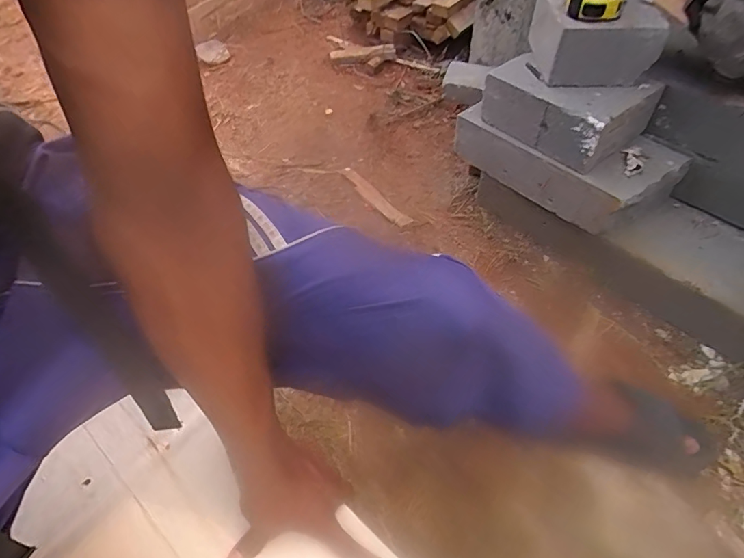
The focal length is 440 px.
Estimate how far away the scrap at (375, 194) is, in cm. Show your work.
Opposite edges: (341, 170), (407, 225)
True size ~ 21.1 cm
Size in pixels = sqrt((407 - 341)**2 + (225 - 170)**2) = 86 px
Distance from the camera = focal length * true size / size in pixels = 440 * 21.1 / 86 = 108.0 cm
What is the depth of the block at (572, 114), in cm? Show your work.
Opposite edges: (482, 92), (645, 128)
True size ~ 31.9 cm
Size in pixels = sqrt((645 - 482)**2 + (128 - 92)**2) = 167 px
Distance from the camera = focal length * true size / size in pixels = 440 * 31.9 / 167 = 84.0 cm
